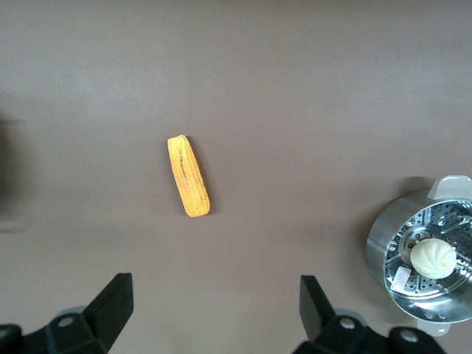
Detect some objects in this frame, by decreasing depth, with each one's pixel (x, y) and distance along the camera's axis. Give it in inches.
metal steamer pot: [443, 212], 22.4 in
yellow corn cob: [187, 176], 20.3 in

